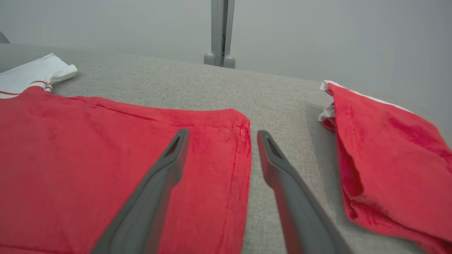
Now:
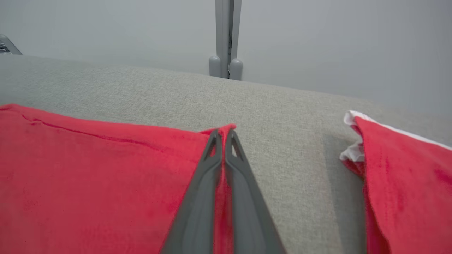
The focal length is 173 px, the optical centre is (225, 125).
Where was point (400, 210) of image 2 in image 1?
[361, 140]
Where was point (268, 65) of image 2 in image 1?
[258, 62]
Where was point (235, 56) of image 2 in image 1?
[228, 53]
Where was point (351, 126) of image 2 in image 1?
[326, 90]
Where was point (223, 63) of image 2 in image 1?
[217, 59]
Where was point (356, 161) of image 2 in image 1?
[330, 117]
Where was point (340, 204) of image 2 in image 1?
[319, 151]
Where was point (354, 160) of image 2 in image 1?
[328, 116]
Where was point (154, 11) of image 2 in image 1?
[153, 10]
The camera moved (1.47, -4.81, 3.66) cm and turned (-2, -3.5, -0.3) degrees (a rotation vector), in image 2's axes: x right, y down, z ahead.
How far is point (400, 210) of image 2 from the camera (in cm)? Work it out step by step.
Match in image 1: (361, 140)
Lens distortion: too large to triangulate
Depth ≈ 11.0 cm
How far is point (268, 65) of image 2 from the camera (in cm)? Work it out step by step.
Match in image 1: (258, 62)
Lens distortion: small
With the camera's turn undone = (258, 62) rotated by (2, 3.5, 0.3) degrees = (270, 54)
Disparity in y = 54 - 65 = -11 px
Pixels from centre = 54 - 125 = -71 px
Depth = (focal length * move down - pixels from centre * move ahead) / disparity = (173 * (-4.81) - (-71) * 3.66) / (-11) = (-832.13 - (-259.86)) / (-11) = -572.27 / (-11) = 52.0 cm
